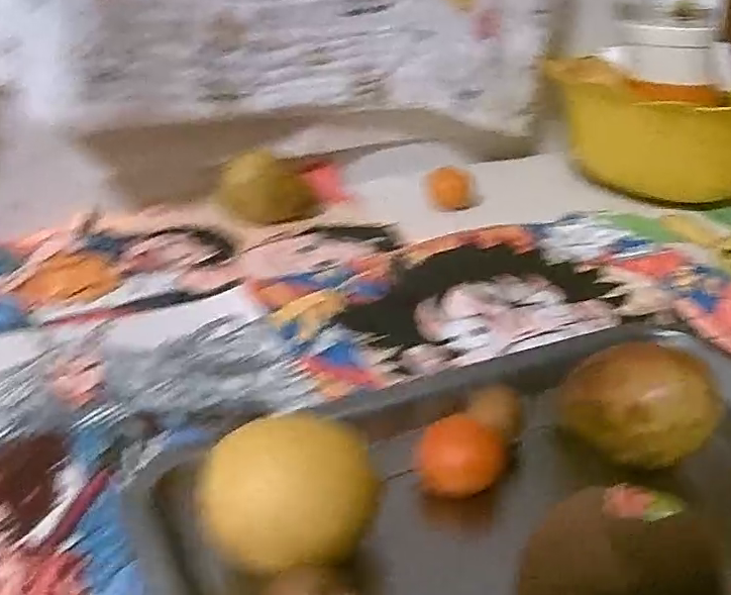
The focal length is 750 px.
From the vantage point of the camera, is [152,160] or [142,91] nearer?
[142,91]

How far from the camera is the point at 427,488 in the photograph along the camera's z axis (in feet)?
0.952

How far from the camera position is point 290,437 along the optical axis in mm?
244

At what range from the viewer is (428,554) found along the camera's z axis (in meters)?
0.257

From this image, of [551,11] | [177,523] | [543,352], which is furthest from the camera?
[551,11]

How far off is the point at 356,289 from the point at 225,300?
7.8 cm

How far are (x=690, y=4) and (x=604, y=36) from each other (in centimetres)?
15.9

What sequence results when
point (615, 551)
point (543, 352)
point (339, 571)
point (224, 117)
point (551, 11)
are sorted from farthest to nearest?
1. point (551, 11)
2. point (224, 117)
3. point (543, 352)
4. point (339, 571)
5. point (615, 551)

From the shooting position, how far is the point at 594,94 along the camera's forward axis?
56.2 centimetres

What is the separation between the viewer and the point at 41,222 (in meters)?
0.524

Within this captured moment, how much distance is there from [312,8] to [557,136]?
0.947ft

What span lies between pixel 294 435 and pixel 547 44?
1.746 feet

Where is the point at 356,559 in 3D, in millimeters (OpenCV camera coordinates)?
(-3, 93, 256)

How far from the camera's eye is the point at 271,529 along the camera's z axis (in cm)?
22.9

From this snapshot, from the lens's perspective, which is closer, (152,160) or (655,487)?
(655,487)

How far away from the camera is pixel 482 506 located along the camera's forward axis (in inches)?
11.03

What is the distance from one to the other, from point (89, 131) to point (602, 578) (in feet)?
1.446

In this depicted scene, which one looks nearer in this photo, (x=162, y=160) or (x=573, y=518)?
(x=573, y=518)

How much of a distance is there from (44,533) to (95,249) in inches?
11.39

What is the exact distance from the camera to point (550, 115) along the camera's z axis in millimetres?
690

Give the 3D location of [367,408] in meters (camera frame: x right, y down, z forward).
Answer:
(0.001, 0.048, 0.323)

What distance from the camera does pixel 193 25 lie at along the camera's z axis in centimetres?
48.7

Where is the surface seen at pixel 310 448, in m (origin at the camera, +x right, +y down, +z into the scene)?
(-0.018, 0.050, 0.244)
